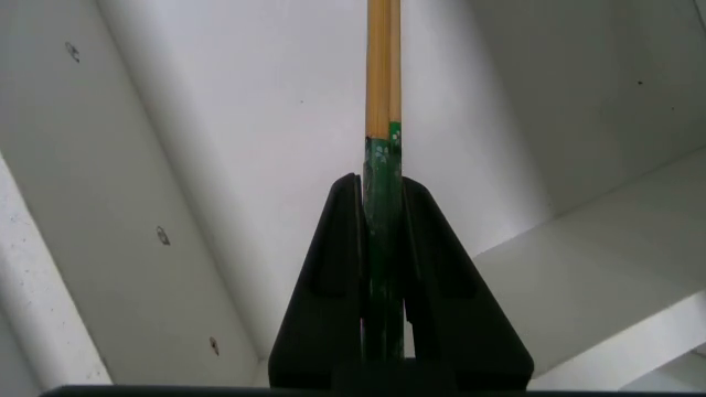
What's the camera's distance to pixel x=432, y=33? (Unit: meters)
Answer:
0.27 m.
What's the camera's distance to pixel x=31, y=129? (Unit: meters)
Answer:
0.12 m.
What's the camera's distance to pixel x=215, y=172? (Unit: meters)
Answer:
0.25 m.
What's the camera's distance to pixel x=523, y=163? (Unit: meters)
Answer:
0.27 m.
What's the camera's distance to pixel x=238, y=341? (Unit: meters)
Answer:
0.22 m.
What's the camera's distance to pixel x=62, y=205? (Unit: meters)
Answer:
0.12 m.
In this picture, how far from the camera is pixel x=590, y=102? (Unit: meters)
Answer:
0.28 m.
